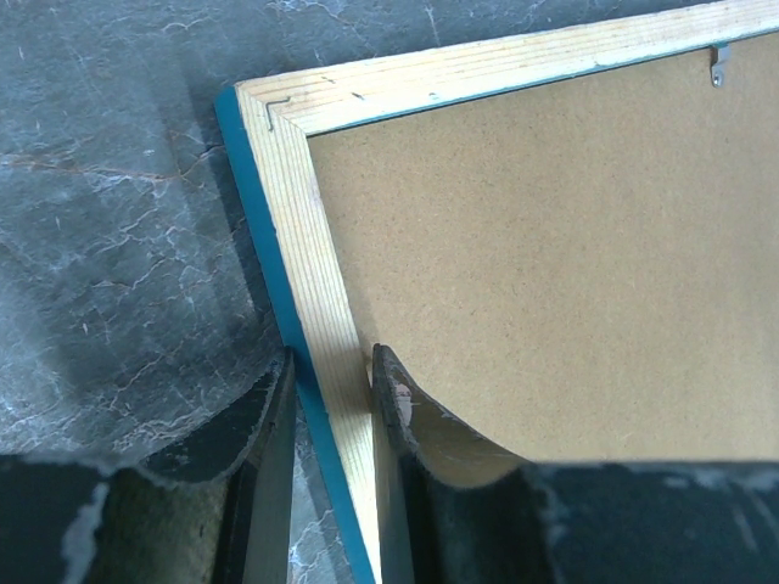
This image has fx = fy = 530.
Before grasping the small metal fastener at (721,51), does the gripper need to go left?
no
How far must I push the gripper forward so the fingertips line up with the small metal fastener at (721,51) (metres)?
about 0.13 m
